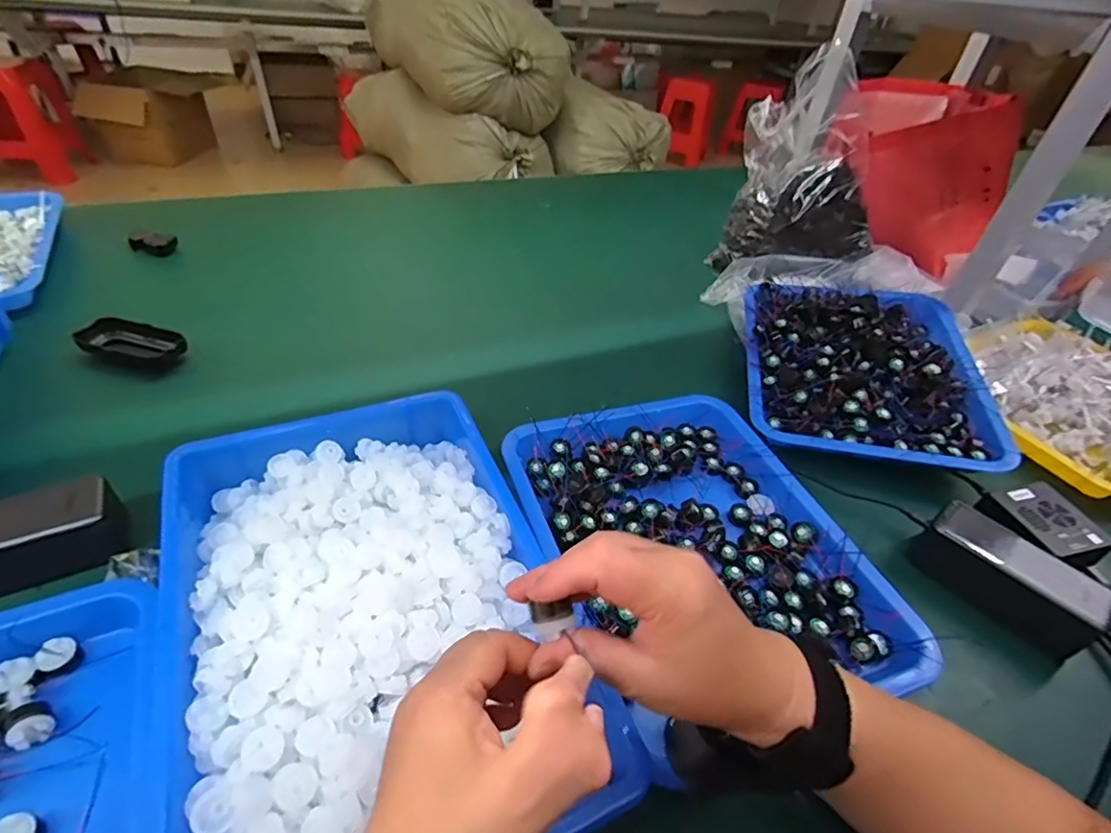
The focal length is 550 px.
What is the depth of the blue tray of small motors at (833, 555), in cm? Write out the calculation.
Edges: (505, 435), (678, 788)
True size ≈ 33.8 cm
Size in the image = sqrt((678 - 505)^2 + (788 - 435)^2) = 393 px
Distance = focal length * true size / size in the image = 550 * 33.8 / 393 = 47.3 cm
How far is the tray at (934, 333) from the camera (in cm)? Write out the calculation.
Edges: (748, 407), (1006, 424)
True size ≈ 31.6 cm
Size in the image = sqrt((1006 - 748)^2 + (424 - 407)^2) = 259 px
Distance = focal length * true size / size in the image = 550 * 31.6 / 259 = 67.1 cm
